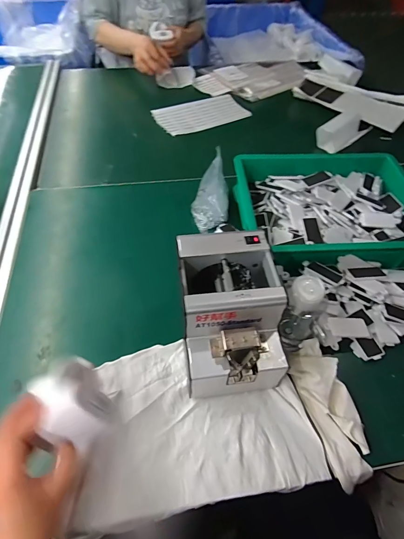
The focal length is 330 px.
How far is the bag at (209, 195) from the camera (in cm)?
66.1
